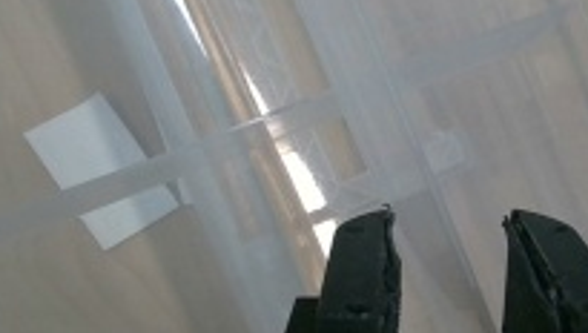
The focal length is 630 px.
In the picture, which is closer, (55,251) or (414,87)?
(55,251)

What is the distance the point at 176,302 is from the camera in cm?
24.6

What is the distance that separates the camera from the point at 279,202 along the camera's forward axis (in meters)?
0.273

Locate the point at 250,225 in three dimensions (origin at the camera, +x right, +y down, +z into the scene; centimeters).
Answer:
(-1.6, 2.4, 25.6)

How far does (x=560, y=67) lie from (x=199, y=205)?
19.1cm

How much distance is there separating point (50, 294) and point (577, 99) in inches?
10.01

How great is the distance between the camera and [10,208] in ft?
0.805

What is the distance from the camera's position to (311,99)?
28.4 centimetres

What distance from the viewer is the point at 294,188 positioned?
0.276 meters

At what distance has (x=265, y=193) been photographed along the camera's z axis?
27.0cm

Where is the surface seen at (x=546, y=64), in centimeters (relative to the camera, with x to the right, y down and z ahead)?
(12.8, -5.2, 30.5)

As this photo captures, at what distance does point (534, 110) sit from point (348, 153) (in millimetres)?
98

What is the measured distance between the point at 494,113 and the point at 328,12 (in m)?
0.092

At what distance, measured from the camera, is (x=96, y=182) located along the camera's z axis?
0.250 metres

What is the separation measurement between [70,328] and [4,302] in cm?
2.4

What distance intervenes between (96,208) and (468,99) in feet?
0.565

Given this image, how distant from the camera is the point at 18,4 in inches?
10.23

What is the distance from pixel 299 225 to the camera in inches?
10.75

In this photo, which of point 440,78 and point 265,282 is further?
point 440,78

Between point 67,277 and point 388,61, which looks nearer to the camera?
point 67,277

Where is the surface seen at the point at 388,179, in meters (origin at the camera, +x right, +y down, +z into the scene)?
(0.044, 0.006, 0.286)
